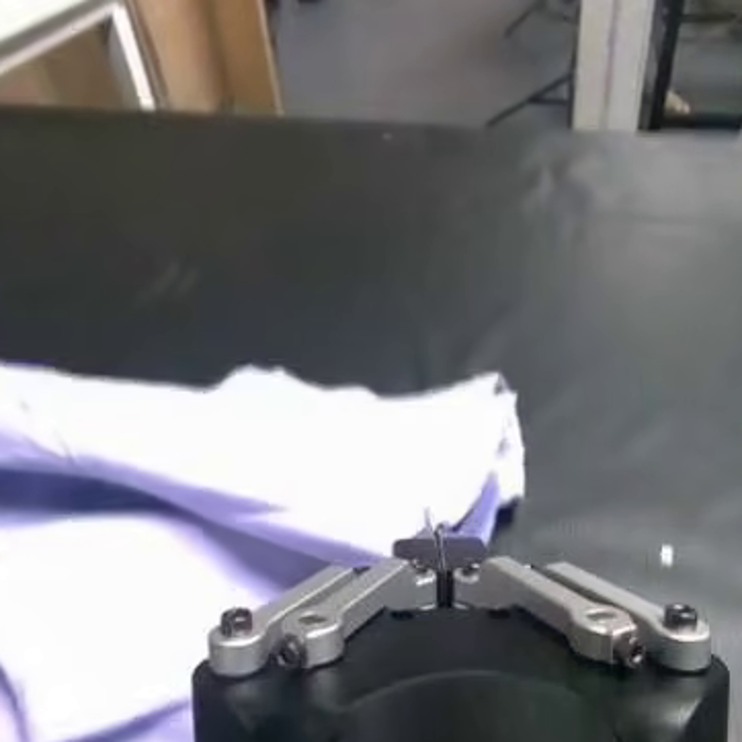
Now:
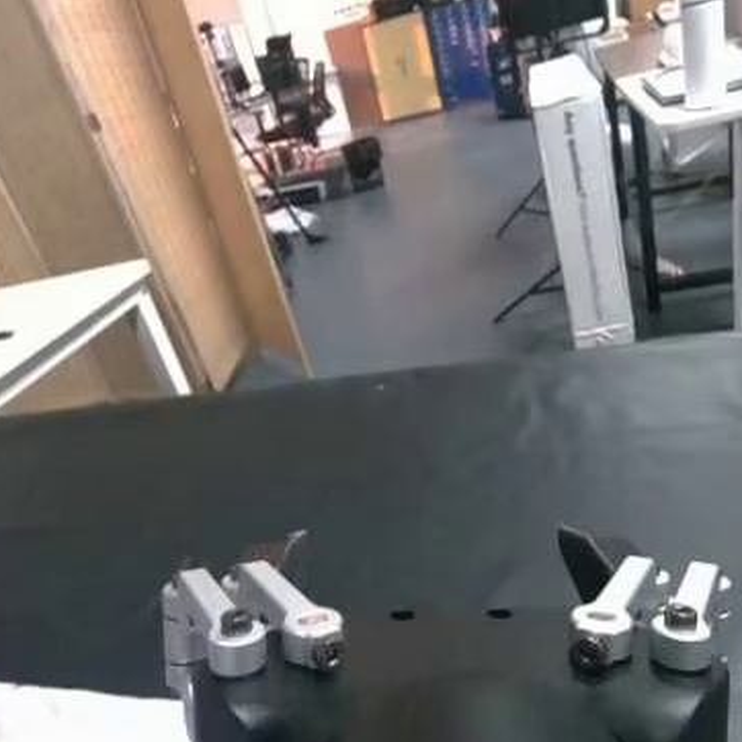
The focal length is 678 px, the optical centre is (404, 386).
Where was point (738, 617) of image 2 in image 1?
[708, 384]
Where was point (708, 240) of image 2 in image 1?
[722, 81]
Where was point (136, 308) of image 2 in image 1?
[109, 20]
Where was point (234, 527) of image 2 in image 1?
[226, 243]
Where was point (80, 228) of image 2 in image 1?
out of view
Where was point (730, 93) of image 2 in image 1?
out of view
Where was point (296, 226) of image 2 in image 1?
out of view
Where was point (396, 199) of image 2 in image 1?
out of view
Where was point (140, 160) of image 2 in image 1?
out of view
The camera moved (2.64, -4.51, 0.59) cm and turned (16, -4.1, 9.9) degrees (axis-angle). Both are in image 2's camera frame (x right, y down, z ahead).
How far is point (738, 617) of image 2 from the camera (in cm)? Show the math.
In image 1: (708, 384)
Lens distortion: small
Corrected for the turn = (708, 384) rotated by (-16, 4.1, -9.9) degrees = (790, 519)
Shift in y = 519 − 617 = -98 px
Pixels from centre = 519 − 386 = 133 px
Depth = (focal length × move down − pixels from centre × move ahead) / shift = (678 × (-4.51) − 133 × 0.59) / (-98) = (-3057.78 − 78.47) / (-98) = -3136.25 / (-98) = 32.0 cm
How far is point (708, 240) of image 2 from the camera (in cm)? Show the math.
In image 1: (722, 81)
Lens distortion: small
Corrected for the turn = (722, 81) rotated by (-16, 4.1, -9.9) degrees = (712, 232)
Shift in y = 232 − 240 = -8 px, too small to triangulate
Estimated depth ≈ 271.3 cm
